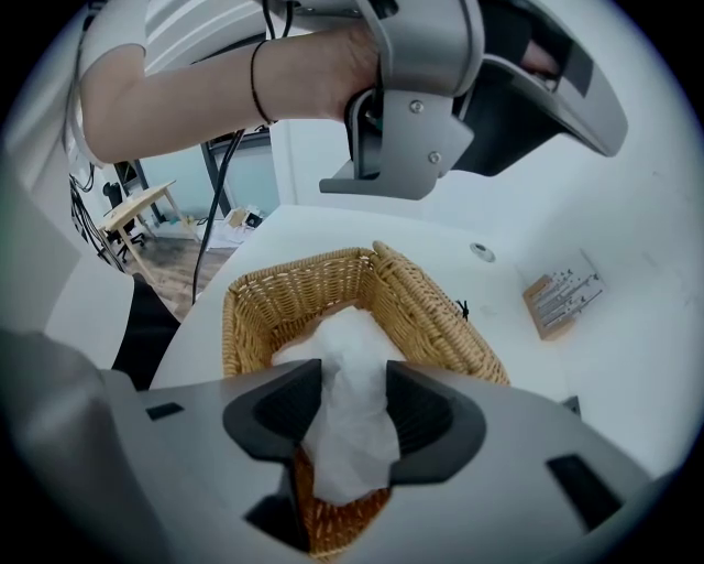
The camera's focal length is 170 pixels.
<question>Find out if the wicker basket @ (424, 304) is farther than 10 inches from the camera
(Y/N)</question>
<answer>N</answer>
<question>How far is the spot at pixel (396, 260) away from the wicker basket @ (424, 304)?</question>
<answer>About 1.7 inches.</answer>
<question>How far is the spot at pixel (266, 318) from where the picture was taken?</question>
<answer>It's roughly 6.3 inches from the lens.</answer>
<question>Tell me how far into the scene the spot at pixel (409, 277) sits, measured from the camera.</question>
<answer>Depth: 4.9 inches.</answer>
<question>What depth does the camera see the spot at pixel (396, 260) at?</question>
<answer>Roughly 5.3 inches.</answer>
<question>Quick one: depth of the spot at pixel (474, 299)?</question>
<answer>I'd say 9.6 inches.</answer>
<question>what is distance of the spot at pixel (472, 273) to the camera</question>
<answer>I'd estimate 11.2 inches.</answer>
<question>Need depth of the spot at pixel (233, 345) from the camera.</question>
<answer>The depth is 3.5 inches.</answer>
